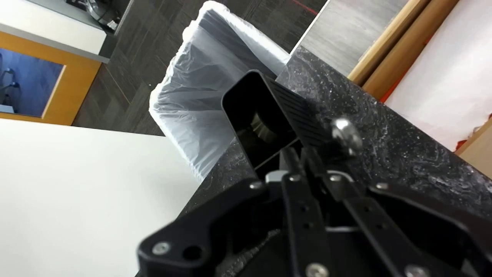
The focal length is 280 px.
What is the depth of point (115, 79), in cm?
236.2
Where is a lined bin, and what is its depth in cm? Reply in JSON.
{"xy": [186, 90], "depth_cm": 85.4}
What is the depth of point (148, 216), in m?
0.823
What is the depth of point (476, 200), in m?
0.270
